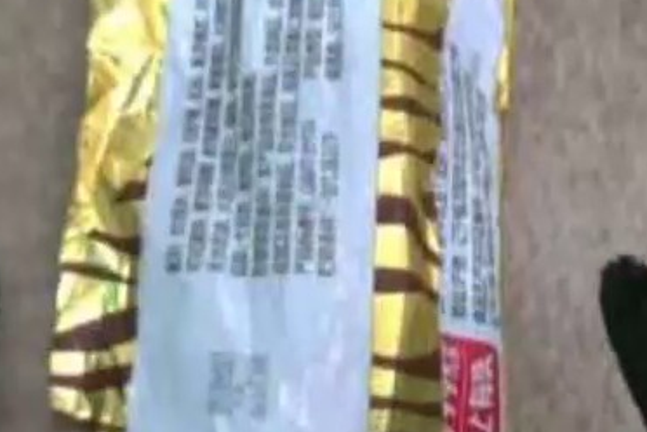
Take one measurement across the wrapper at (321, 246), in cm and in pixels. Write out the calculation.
True size ≈ 6.8 cm
Endpoints: (62, 254), (497, 241)
Apparent size = sqrt((497 - 62)^2 + (254 - 241)^2) = 435 px
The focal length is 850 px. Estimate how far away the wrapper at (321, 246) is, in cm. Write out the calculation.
Depth = focal length * true size / apparent size = 850 * 6.8 / 435 = 13.3 cm
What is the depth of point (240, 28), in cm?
13.3
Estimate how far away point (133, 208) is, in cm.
12.7
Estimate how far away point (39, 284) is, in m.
0.13
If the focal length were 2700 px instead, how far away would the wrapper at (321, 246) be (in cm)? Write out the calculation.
Depth = focal length * true size / apparent size = 2700 * 6.8 / 435 = 42.2 cm
